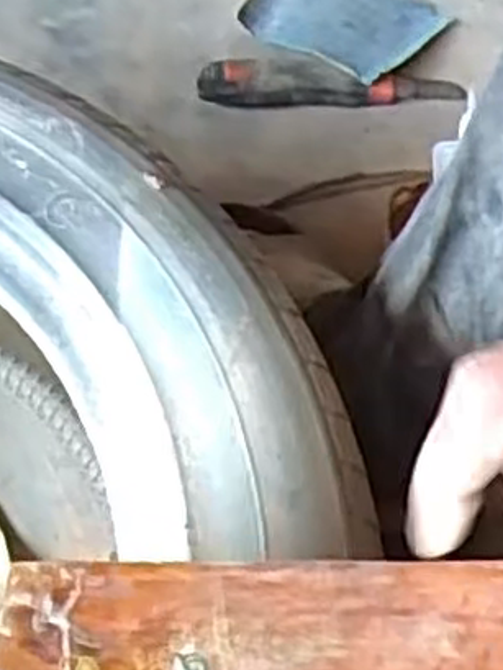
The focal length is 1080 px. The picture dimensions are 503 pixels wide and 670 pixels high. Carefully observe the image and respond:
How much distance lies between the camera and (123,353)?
45.1cm

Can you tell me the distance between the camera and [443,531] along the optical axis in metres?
0.258

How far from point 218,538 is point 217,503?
0.51 inches

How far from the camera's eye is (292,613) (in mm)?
295

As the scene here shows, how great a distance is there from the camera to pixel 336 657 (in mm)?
288

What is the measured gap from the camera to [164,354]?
0.445 metres

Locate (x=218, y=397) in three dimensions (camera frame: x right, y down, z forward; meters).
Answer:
(-0.013, 0.025, 0.434)

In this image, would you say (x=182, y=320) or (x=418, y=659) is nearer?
(x=418, y=659)

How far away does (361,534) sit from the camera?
0.422 m

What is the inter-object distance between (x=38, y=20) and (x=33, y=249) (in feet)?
1.288

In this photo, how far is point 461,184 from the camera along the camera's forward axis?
1.736ft

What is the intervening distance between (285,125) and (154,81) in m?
0.104

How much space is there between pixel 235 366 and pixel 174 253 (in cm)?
5.9

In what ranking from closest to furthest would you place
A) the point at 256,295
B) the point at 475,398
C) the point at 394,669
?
the point at 475,398, the point at 394,669, the point at 256,295

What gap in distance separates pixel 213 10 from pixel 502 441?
654 mm

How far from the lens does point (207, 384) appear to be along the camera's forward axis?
1.435 feet

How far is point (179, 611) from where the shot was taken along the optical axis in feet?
0.983

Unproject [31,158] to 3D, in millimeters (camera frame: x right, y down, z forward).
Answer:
(-99, -80, 487)

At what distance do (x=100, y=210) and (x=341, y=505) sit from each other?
0.544ft

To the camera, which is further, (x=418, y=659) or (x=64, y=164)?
(x=64, y=164)

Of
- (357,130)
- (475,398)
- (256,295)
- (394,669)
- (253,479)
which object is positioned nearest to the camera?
(475,398)

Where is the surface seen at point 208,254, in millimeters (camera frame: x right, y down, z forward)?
(-18, -35, 466)
